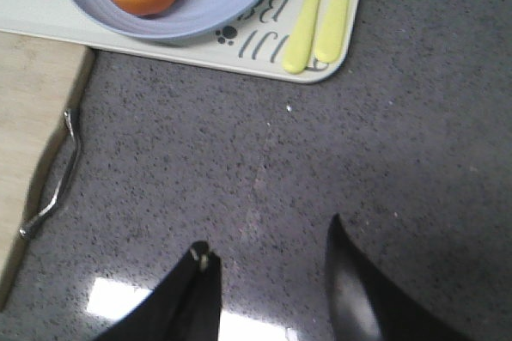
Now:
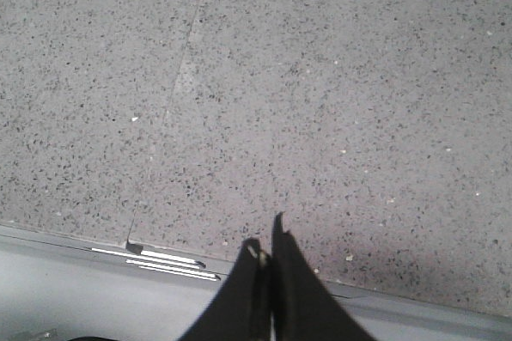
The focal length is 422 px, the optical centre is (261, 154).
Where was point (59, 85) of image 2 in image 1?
[141, 234]
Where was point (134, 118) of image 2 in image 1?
hidden
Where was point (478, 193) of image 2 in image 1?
out of view
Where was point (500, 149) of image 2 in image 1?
out of view
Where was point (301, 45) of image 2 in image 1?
[361, 196]
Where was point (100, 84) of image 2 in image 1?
[176, 235]
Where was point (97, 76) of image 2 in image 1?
[173, 226]
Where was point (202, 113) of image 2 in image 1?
[267, 268]
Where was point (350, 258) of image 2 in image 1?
out of view
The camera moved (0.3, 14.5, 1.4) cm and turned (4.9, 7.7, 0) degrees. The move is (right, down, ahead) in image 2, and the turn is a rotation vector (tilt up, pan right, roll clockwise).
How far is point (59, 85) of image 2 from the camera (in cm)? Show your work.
In image 1: (141, 234)
Lens distortion: small
With the camera's turn undone = (141, 234) rotated by (-4.9, -7.7, 0) degrees = (74, 277)
Parallax in y = 277 - 85 = 192 px
Pixels from centre = 277 - 154 = 123 px
Depth = (focal length · move down - pixels from centre · move ahead) / parallax = (422 · 14.5 - 123 · 1.4) / 192 = (6119 - 172.2) / 192 = 5946.8 / 192 = 31.0 cm
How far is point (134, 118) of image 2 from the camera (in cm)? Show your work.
In image 1: hidden, so can't triangulate
Depth ≈ 30.0 cm
